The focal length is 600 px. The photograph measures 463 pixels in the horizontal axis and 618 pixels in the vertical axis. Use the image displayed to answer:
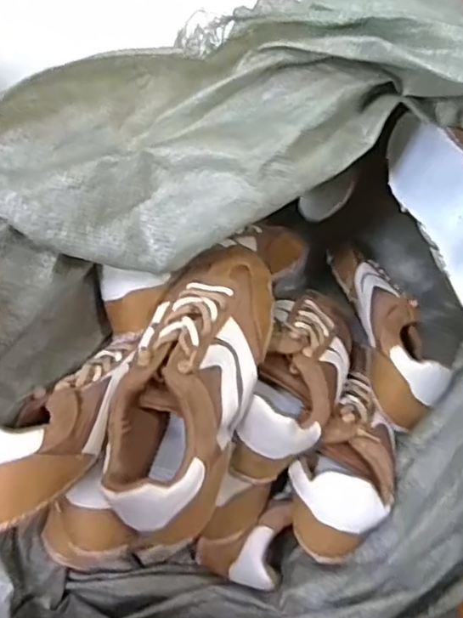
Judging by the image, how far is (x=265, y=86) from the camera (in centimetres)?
48.4

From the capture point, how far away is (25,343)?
1.667ft

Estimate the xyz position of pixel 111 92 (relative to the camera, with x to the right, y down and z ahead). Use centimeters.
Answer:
(-9.4, -17.5, 47.8)

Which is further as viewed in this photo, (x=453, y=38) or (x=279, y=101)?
(x=279, y=101)

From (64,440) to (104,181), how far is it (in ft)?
0.611

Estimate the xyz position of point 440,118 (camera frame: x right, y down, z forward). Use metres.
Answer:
(0.194, -0.177, 0.527)

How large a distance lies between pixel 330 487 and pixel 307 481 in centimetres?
1.8

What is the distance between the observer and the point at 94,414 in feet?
1.481

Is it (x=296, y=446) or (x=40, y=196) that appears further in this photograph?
(x=296, y=446)

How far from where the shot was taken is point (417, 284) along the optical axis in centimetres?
72.0

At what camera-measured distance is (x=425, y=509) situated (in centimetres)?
47.8

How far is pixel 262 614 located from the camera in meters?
0.533

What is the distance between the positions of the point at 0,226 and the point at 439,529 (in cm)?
40.1

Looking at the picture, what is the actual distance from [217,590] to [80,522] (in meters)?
0.144

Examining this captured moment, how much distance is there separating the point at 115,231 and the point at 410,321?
0.995 feet

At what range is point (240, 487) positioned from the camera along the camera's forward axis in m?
0.526

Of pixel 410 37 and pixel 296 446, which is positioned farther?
pixel 296 446

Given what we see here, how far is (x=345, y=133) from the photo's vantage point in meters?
0.482

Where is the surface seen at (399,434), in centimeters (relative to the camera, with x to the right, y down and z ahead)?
(16.2, 11.6, 57.9)

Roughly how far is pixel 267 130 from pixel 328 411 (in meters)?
0.238

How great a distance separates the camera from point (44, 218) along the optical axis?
440 mm
